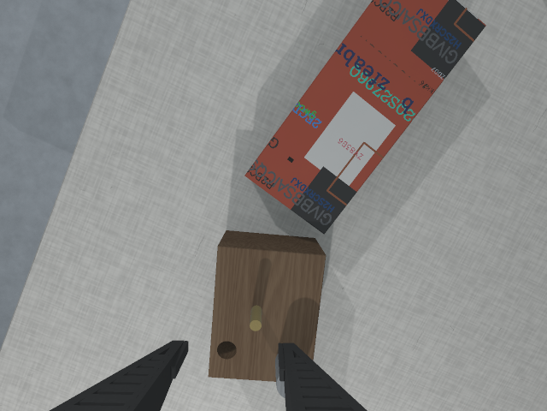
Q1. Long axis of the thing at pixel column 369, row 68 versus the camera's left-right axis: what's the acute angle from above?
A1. ~53°

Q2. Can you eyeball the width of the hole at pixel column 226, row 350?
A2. ~1.5 cm

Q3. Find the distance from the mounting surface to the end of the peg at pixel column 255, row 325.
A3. ~2.3 cm

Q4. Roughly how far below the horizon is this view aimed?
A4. ~82°

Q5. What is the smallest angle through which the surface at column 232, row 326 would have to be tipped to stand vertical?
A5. ~90°

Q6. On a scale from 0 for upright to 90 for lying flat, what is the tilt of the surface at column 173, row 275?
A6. ~90°

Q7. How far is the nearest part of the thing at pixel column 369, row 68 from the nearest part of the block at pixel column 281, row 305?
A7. ~1.3 cm

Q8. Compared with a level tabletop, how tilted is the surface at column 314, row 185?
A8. ~0°

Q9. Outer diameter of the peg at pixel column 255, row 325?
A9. ~0.8 cm

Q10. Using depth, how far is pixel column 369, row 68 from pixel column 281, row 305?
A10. ~18.9 cm

